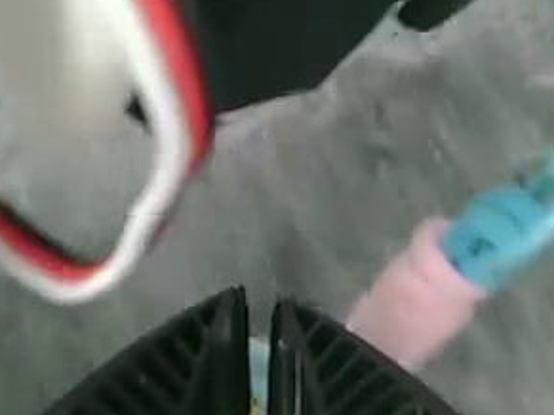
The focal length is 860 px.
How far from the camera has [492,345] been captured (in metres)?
0.203

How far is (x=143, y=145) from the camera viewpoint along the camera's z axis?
0.690 ft

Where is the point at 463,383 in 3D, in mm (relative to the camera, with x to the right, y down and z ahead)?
(44, 41, 201)

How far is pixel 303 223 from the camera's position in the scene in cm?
20.7

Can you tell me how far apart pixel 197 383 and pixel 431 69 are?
0.127 metres

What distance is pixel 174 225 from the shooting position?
0.205m

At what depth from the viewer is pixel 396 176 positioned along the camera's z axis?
0.210 meters

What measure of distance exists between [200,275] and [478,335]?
68 mm

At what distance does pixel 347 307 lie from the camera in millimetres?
203

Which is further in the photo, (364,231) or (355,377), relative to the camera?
(364,231)

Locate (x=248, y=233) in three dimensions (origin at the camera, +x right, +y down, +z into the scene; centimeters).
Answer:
(-0.7, 0.6, 20.6)

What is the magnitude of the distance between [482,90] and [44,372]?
0.125m

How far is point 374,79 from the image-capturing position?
0.214 meters

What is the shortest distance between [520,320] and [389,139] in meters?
0.054

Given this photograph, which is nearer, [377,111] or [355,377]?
[355,377]

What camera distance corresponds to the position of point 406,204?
208 mm

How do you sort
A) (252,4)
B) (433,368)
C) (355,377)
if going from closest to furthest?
(252,4), (355,377), (433,368)

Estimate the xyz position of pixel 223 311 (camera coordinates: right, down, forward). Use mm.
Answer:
(-8, 15, 127)

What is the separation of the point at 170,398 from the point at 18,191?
0.110 m

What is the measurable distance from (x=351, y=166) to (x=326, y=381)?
0.327ft

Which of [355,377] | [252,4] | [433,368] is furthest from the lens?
[433,368]

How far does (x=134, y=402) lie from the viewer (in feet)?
0.349
